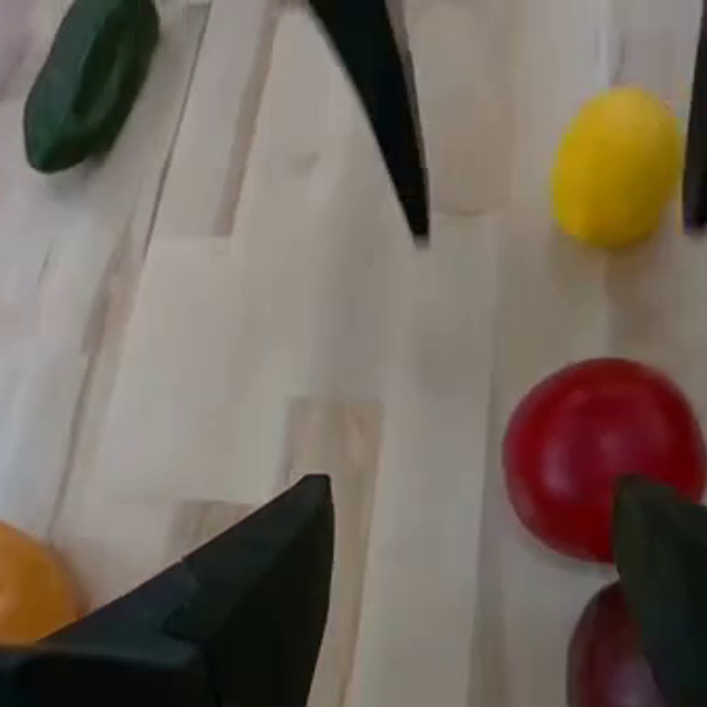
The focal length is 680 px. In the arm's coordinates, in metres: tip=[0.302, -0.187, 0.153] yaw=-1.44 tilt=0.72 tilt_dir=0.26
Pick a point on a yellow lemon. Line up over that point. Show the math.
Yellow lemon: pixel (613, 162)
Spot straight below the gripper: (491, 585)
Error right in the picture ≈ 0.054 m
Error up in the picture ≈ 0.151 m
Picture right, in the arm's axes = (cos(yaw), sin(yaw)) = (cos(-1.44), sin(-1.44)) = (0.130, -0.991)
Picture up, in the arm's axes = (-sin(yaw), cos(yaw)) = (0.991, 0.130)
Move = error right * picture right + error up * picture up = 0.054 * (0.130, -0.991) + 0.151 * (0.991, 0.130) = (0.157, -0.034) m
Target = tip + move = (0.302, -0.187) + (0.157, -0.034) = (0.459, -0.221) m
Distance to move = sqrt(0.157^2 + (-0.034)^2) = 0.161 m
Lined up before moving (within 0.02 m)? 0.161 >= 0.02, so no
